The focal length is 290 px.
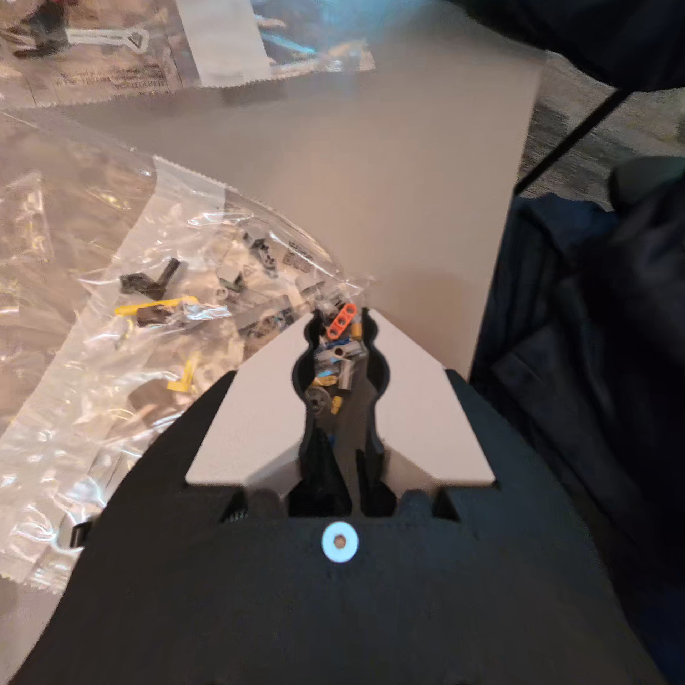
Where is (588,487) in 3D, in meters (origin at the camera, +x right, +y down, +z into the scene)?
(0.215, 0.126, 0.250)

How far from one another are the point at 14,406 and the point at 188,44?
216mm

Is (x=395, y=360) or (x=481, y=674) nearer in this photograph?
(x=481, y=674)

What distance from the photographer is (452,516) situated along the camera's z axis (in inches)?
2.29

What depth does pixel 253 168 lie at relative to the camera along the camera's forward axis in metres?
0.175

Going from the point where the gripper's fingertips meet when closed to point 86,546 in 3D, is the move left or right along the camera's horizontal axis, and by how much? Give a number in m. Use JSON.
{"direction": "left", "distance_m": 0.047}

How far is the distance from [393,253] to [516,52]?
0.655 ft

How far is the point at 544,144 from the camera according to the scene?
112.3 cm

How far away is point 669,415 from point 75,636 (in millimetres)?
325

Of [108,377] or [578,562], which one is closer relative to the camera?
[578,562]

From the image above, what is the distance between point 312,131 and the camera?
0.607ft

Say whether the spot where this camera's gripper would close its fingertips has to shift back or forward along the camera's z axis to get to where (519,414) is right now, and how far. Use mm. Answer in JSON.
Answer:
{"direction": "forward", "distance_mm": 137}

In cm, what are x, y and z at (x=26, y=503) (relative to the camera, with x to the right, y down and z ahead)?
(-14.4, 7.3, 13.1)

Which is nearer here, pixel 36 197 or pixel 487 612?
pixel 487 612

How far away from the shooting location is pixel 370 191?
18.4cm

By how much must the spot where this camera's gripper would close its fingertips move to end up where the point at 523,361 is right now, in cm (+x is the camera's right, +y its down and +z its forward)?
(18.2, 3.5, 13.7)

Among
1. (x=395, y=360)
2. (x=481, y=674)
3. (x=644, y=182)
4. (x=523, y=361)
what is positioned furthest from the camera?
(x=644, y=182)

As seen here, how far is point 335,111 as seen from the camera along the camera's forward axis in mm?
190

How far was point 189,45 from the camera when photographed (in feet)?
0.549

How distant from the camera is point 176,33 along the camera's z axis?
166 mm

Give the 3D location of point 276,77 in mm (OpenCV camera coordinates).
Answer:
(-42, -168, 183)

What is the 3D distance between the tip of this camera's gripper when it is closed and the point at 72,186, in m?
0.163

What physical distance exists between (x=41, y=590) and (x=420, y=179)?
0.958ft

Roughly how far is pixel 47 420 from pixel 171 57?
0.681 feet

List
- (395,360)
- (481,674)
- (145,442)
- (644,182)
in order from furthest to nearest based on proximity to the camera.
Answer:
(644,182) > (145,442) > (395,360) > (481,674)

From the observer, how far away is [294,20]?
0.194 m

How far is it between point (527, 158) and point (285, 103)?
130.3cm
